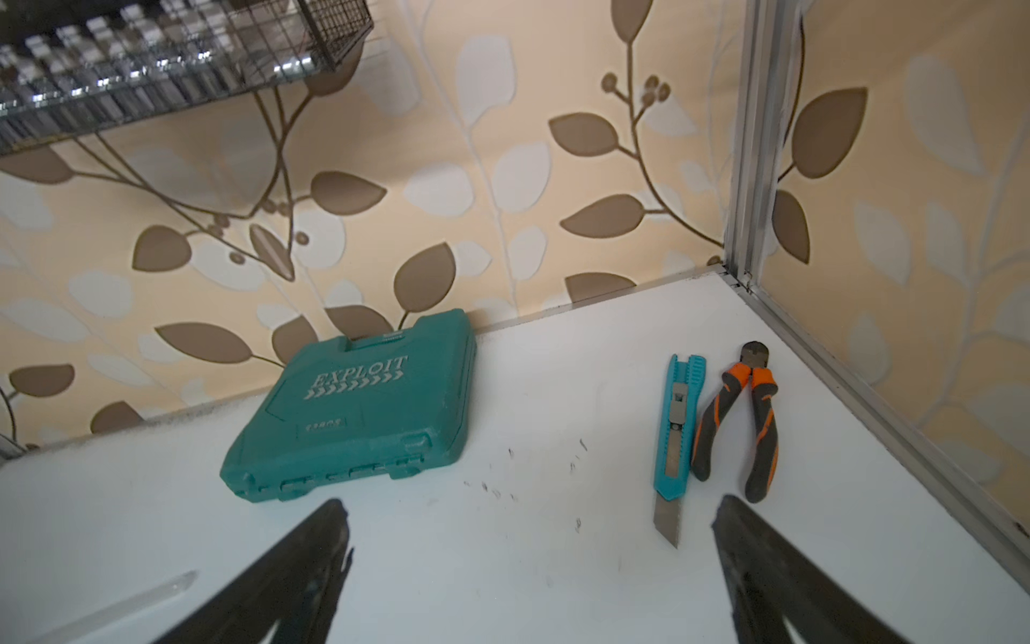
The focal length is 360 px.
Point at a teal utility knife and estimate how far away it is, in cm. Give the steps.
Location: (684, 381)
Opposite edges: (661, 534), (688, 359)
Size in the image = √((688 - 661)² + (534 - 359)²) = 177 px
Actual size ≈ 16.7 cm
Distance = focal length × actual size / size in the image = 360 × 16.7 / 177 = 34.0 cm
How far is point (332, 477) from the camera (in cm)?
35.0
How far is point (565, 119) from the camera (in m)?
0.41
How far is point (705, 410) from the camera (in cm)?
34.2
